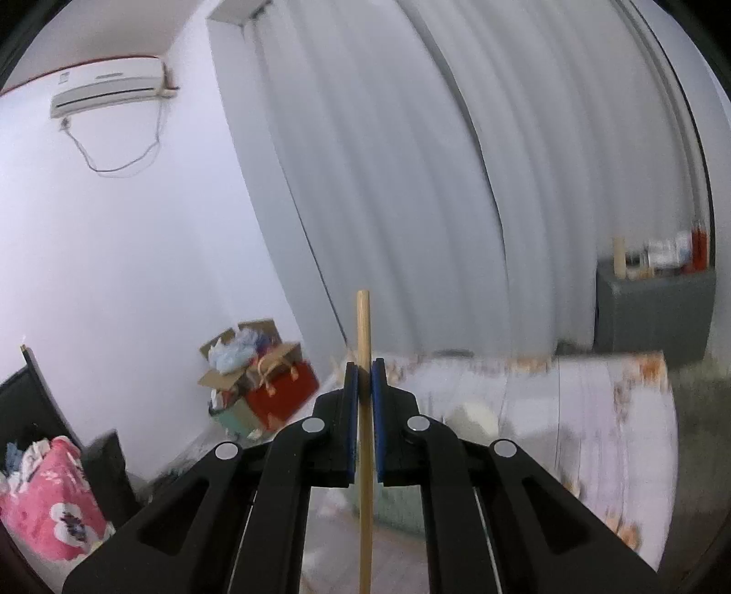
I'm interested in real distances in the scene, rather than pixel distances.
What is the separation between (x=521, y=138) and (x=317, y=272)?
1196 mm

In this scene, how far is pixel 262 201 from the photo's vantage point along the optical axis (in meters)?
1.248

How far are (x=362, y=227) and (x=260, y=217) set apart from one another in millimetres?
495

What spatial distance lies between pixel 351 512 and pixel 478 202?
1069mm

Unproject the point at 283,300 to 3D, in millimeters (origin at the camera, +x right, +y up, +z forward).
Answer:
(-385, 6, 1344)

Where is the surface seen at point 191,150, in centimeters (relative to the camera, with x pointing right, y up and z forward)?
(-99.5, 88.3, 123.8)

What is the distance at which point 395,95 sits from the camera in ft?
3.114

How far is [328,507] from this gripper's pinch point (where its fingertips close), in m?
0.327

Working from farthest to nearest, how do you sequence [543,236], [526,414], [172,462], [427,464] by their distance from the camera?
[172,462] > [543,236] > [526,414] > [427,464]

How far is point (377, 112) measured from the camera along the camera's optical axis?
102.5 cm

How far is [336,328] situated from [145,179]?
1500 mm

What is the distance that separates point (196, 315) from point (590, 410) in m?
1.783

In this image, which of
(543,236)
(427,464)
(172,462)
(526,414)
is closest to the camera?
(427,464)

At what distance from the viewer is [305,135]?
4.017ft

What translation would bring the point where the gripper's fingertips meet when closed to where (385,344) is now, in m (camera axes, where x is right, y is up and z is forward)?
(0.129, -0.203, 1.426)

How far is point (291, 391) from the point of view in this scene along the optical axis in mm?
1329

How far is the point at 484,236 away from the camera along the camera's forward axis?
103.3cm

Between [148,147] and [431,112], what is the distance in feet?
5.352

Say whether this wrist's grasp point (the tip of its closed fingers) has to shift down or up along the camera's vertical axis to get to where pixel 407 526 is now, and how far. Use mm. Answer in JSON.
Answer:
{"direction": "down", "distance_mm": 217}

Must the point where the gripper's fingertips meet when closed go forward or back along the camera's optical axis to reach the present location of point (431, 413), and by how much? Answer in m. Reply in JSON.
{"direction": "forward", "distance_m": 0.325}

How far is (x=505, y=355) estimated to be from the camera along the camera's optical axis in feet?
3.933

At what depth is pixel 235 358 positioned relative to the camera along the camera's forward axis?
1261 mm

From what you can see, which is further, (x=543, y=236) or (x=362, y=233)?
(x=362, y=233)

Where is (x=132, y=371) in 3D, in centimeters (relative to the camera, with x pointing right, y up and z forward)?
(-124.9, -37.7, 111.0)

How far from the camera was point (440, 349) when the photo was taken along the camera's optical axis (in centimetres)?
139.2

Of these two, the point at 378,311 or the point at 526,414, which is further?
the point at 378,311

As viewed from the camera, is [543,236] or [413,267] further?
[413,267]
